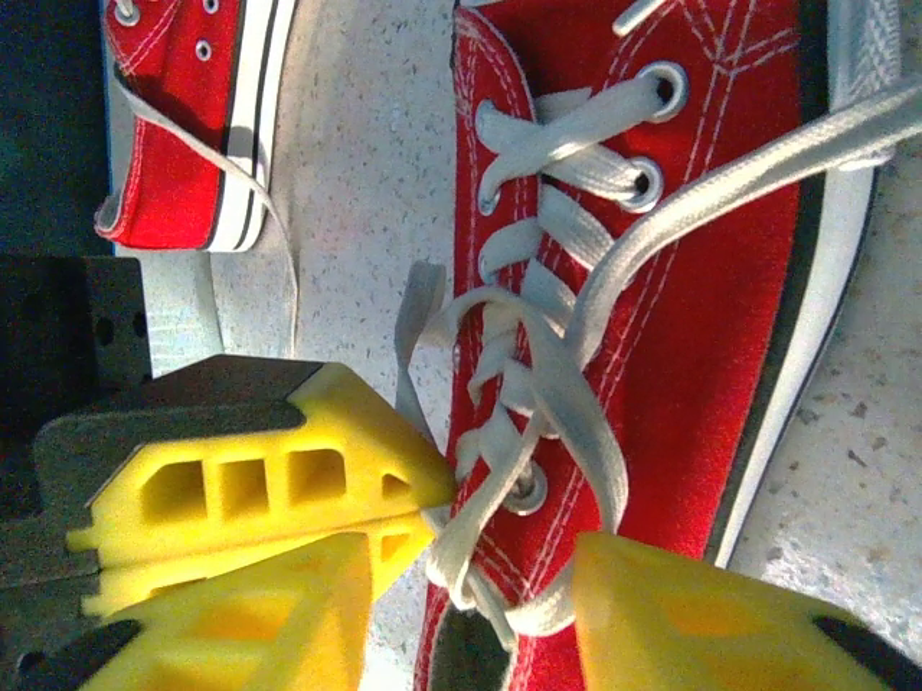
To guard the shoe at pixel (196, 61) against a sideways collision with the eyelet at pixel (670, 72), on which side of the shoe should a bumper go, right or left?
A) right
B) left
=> A
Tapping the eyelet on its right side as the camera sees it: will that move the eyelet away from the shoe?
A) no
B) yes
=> A
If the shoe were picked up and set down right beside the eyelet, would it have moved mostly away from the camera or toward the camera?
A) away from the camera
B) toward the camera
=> B
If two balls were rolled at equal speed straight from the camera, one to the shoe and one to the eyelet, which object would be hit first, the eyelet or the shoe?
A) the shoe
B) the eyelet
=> B
